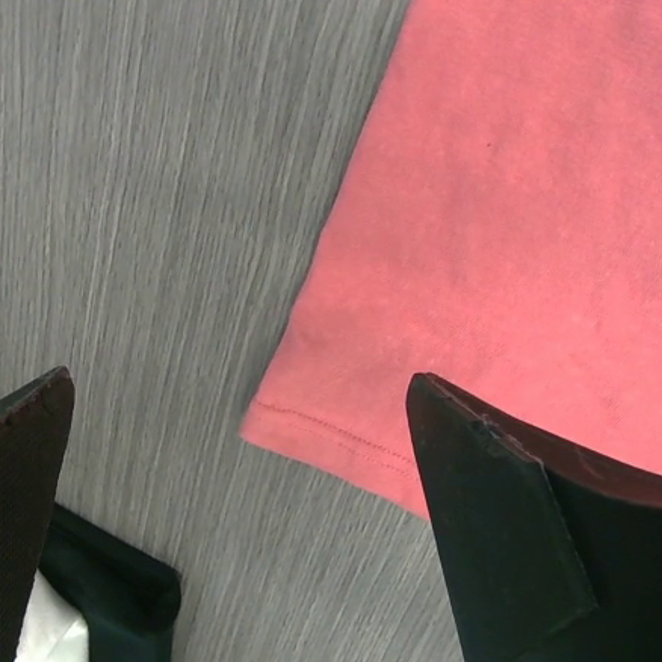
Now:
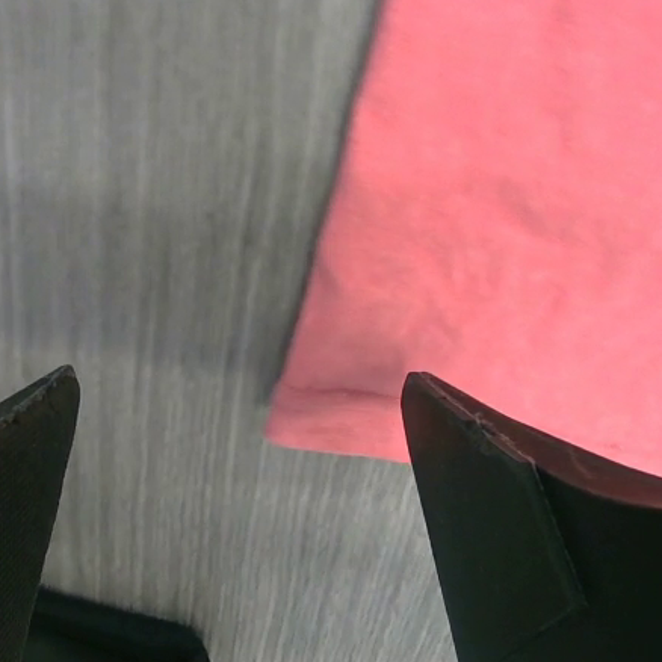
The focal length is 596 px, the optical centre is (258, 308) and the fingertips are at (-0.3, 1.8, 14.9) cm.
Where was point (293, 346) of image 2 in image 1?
[274, 363]
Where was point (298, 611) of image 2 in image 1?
[251, 574]
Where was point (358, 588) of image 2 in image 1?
[296, 566]
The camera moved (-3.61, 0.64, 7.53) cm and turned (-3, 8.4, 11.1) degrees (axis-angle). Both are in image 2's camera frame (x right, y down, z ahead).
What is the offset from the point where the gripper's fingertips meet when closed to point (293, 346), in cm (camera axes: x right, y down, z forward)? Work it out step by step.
In image 1: (274, 363)
Lens distortion: small
With the camera's turn undone = (274, 363) rotated by (3, -8.4, -11.1) degrees = (194, 336)
Parallax in x = 194 - 293 = -99 px
Pixels from centre = 194 - 258 = -64 px
Depth = (focal length × move right - pixels from centre × move ahead) / parallax = (596 × (-3.61) - (-64) × 7.53) / (-99) = (-2151.56 - (-481.92)) / (-99) = -1669.64 / (-99) = 16.9 cm
Right of the camera = (x - centre x) × depth / focal length = (293 - 258) × 16.9 / 596 = 1.0 cm
Down from the camera = (y - centre y) × depth / focal length = (346 - 308) × 16.9 / 596 = 1.1 cm
Offset = (right, down, depth) - fingertips = (1.0, 1.1, 16.9) - (-0.3, 1.8, 14.9) = (1.3, -0.7, 2.0) cm
Between the fingers? no
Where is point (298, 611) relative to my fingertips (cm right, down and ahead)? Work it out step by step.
In image 1: (251, 574)
Lens distortion: small
With the camera's turn undone = (251, 574) rotated by (3, -8.4, -11.1) degrees = (212, 544)
Parallax in x = 212 - 298 = -86 px
Pixels from centre = 212 - 258 = -46 px
Depth = (focal length × move right - pixels from centre × move ahead) / parallax = (596 × (-3.61) - (-46) × 7.53) / (-86) = (-2151.56 - (-346.38)) / (-86) = -1805.18 / (-86) = 21.0 cm
Right of the camera = (x - centre x) × depth / focal length = (298 - 258) × 21.0 / 596 = 1.4 cm
Down from the camera = (y - centre y) × depth / focal length = (611 - 308) × 21.0 / 596 = 10.7 cm
Offset = (right, down, depth) - fingertips = (1.4, 10.7, 21.0) - (-0.3, 1.8, 14.9) = (1.7, 8.9, 6.1) cm
Between the fingers? no
